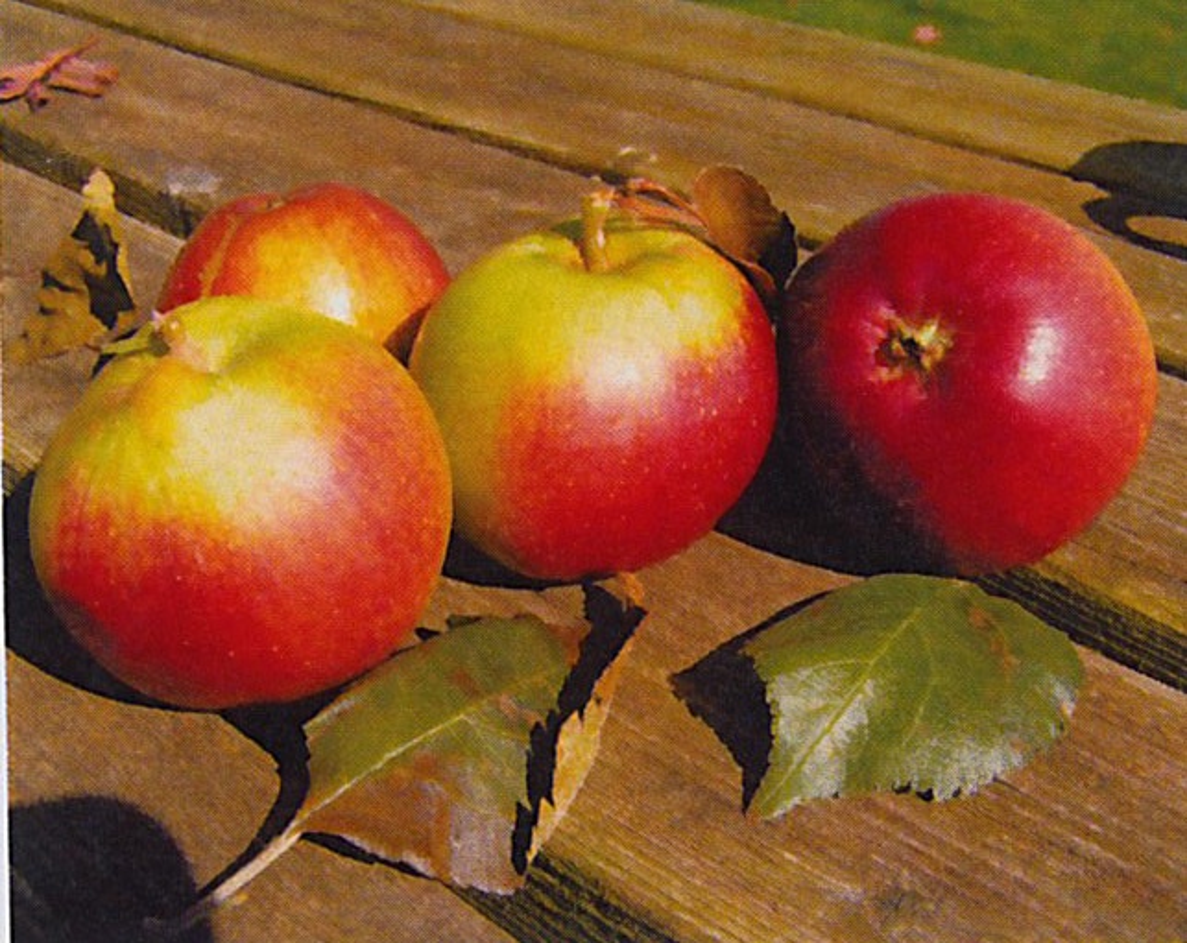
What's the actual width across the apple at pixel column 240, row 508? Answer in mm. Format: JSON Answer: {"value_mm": 74}
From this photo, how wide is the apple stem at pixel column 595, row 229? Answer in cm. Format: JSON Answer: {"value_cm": 0.4}
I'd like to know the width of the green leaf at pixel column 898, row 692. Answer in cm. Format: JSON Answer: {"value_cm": 3.8}
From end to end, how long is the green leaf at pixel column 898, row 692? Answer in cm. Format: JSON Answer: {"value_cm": 6.8}
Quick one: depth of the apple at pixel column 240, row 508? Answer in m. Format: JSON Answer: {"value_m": 0.344}
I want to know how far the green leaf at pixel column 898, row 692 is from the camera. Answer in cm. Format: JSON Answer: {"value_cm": 35.8}
